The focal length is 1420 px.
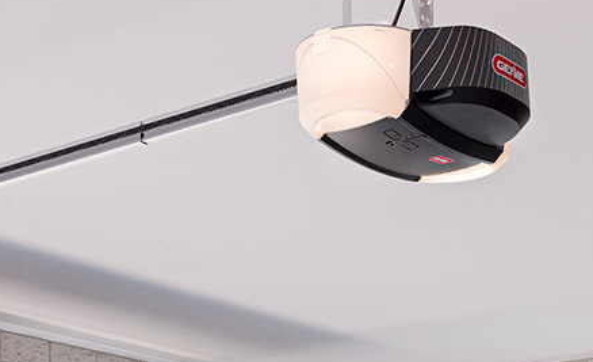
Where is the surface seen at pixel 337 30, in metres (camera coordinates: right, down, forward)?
(0.06, -0.21, 2.02)

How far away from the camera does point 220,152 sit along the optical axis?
11.6 ft

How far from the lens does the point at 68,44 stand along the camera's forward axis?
292 centimetres

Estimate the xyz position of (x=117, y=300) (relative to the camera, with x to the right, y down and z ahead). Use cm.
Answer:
(-64, 42, 503)

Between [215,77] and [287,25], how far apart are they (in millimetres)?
316

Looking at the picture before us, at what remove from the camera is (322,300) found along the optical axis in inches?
194

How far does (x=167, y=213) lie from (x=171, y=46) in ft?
3.86

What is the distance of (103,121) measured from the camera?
334cm

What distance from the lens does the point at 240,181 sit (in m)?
3.75

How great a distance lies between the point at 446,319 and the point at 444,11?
2.50 meters

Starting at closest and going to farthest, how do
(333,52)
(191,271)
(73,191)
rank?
(333,52)
(73,191)
(191,271)

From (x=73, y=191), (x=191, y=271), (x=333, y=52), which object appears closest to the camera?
(x=333, y=52)

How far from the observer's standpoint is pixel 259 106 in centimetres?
255

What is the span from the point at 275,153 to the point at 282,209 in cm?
46

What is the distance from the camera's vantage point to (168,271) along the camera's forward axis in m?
4.65

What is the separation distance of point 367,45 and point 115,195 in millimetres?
1993

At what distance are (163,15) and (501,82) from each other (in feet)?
3.03

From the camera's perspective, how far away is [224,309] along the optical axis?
5.11 meters

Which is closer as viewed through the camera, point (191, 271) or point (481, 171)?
point (481, 171)

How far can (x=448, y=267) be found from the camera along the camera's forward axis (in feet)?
14.7

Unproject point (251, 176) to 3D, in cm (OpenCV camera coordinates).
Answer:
(-12, -1, 371)

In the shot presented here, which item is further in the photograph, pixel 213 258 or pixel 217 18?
pixel 213 258
